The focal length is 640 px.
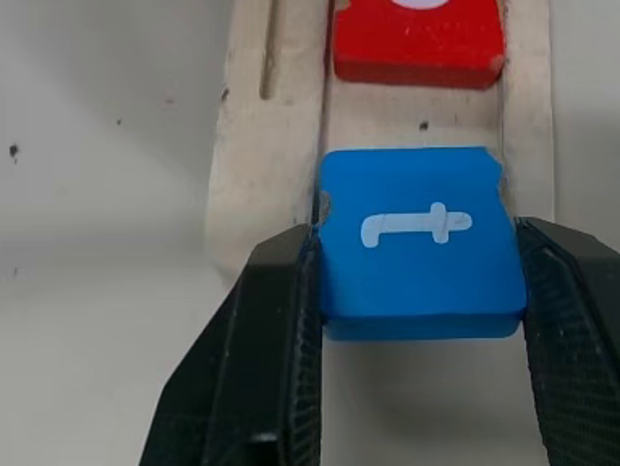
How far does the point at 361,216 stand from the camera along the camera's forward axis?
0.325 feet

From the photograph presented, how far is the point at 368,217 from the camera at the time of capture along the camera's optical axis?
0.099 metres

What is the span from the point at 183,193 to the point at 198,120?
0.015 metres

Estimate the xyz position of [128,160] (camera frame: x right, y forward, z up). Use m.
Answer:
(-0.036, 0.130, 0.015)

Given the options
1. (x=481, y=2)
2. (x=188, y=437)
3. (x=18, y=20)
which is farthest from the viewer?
(x=18, y=20)

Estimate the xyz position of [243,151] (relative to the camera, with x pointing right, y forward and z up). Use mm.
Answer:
(-13, 124, 16)

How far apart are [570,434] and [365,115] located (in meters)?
0.068

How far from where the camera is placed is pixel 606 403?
64mm

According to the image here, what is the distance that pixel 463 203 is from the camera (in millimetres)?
98

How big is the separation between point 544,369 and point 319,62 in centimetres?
7.3

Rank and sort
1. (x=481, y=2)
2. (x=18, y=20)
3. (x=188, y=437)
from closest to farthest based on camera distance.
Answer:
(x=188, y=437) → (x=481, y=2) → (x=18, y=20)

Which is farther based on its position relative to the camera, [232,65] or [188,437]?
[232,65]

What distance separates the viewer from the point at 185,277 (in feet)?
0.404

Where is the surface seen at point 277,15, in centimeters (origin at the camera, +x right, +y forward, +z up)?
(-0.7, 12.9, 4.5)

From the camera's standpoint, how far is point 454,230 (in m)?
0.096

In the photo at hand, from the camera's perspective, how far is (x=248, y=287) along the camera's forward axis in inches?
3.00

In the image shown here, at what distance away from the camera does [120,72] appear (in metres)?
0.135

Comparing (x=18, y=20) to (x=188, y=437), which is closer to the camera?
(x=188, y=437)

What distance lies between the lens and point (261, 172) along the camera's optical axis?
122mm

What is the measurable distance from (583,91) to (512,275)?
0.055m

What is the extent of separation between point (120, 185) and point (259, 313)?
0.067 m

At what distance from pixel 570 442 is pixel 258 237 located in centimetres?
6.0
